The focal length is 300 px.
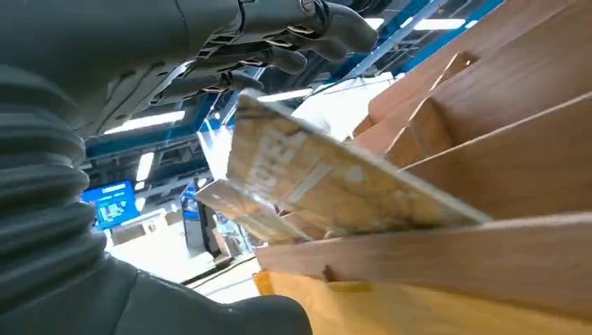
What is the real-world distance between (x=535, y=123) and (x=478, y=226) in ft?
0.103

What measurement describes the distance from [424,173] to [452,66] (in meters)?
0.117

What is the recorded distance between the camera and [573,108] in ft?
0.212

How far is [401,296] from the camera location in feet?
0.289

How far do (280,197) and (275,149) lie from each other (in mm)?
32

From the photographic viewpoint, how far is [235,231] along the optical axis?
896mm

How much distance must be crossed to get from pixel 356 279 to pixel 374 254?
0.019 meters

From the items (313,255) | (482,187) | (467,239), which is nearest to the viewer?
(467,239)

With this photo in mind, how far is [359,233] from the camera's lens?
100 mm

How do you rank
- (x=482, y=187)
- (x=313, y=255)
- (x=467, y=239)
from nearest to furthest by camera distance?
(x=467, y=239) → (x=482, y=187) → (x=313, y=255)

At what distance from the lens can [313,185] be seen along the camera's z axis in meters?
0.082

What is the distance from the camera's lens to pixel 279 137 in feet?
0.223

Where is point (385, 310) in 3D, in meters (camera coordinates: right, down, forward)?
(0.027, 0.045, 0.097)

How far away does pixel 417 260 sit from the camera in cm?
7.7

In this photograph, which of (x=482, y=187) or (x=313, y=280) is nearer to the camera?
(x=482, y=187)

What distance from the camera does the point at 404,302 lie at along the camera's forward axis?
8.8cm

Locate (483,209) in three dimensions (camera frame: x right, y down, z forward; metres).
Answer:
(0.054, 0.011, 0.089)

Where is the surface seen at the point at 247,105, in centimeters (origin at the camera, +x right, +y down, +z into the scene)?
(-1.2, -1.4, 6.3)

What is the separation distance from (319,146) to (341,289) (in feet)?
0.242

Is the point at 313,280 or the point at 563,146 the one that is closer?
the point at 563,146

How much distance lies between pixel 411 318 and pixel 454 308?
0.062 feet

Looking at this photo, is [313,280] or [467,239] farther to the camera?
[313,280]

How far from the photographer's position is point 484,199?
88 mm
